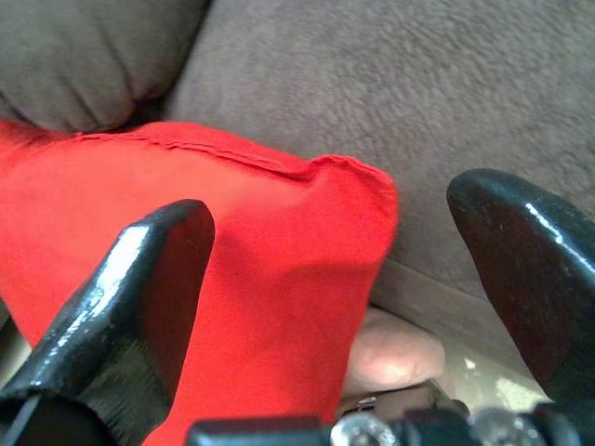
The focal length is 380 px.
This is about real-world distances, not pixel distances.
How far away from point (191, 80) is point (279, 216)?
0.133m

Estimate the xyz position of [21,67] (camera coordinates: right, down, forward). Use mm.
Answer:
(-137, -76, 188)

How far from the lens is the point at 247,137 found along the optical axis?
0.181 meters

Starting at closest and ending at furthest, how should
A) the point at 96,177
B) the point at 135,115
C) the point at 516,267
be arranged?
the point at 516,267 → the point at 96,177 → the point at 135,115

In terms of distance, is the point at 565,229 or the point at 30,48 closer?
the point at 565,229

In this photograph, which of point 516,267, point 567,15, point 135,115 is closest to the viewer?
point 516,267

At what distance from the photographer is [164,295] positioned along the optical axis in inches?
2.76

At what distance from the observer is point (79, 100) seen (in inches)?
7.98

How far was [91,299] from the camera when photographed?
0.197 ft

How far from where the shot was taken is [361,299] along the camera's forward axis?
12.9cm

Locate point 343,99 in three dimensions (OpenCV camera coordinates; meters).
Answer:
(0.019, -0.047, 0.149)

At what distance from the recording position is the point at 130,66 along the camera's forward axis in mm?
206

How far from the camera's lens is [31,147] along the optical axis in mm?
214

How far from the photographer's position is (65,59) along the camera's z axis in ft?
0.627

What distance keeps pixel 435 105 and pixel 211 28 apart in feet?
0.481

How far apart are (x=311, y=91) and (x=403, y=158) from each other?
0.051 metres

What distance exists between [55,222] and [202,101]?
0.309 feet

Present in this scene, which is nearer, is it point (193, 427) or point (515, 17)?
point (193, 427)

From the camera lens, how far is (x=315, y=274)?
12.0 cm

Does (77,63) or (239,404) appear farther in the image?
(77,63)

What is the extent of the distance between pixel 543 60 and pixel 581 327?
0.295ft

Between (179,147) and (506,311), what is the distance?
0.437 ft

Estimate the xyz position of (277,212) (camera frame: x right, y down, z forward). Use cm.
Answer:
(-0.6, -0.2, 11.9)
